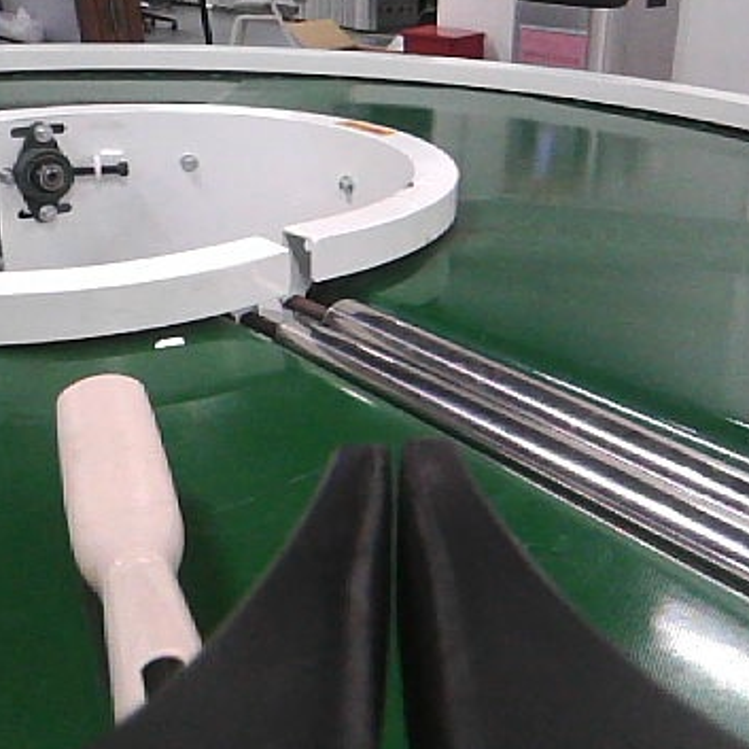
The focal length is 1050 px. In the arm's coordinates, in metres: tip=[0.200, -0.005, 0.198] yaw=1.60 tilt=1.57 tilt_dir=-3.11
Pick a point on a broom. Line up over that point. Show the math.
Broom: at (124, 516)
Going straight down, the gripper lands: below the picture
Offset right in the picture ≈ -0.082 m
Offset up in the picture ≈ 0.197 m
Picture right, in the arm's axes = (cos(yaw), sin(yaw)) = (cos(1.60), sin(1.60)) = (-0.029, 1.000)
Picture up, in the arm's axes = (-sin(yaw), cos(yaw)) = (-1.000, -0.029)
Move = offset right × picture right + offset up × picture up = -0.082 × (-0.029, 1.000) + 0.197 × (-1.000, -0.029) = (-0.195, -0.088) m
Target = tip + move = (0.200, -0.005) + (-0.195, -0.088) = (0.005, -0.093) m
Distance to move = √((-0.195)² + (-0.088)²) = 0.214 m
Lined up to begin with (within 0.02 m)? 0.214 ≥ 0.02, so no
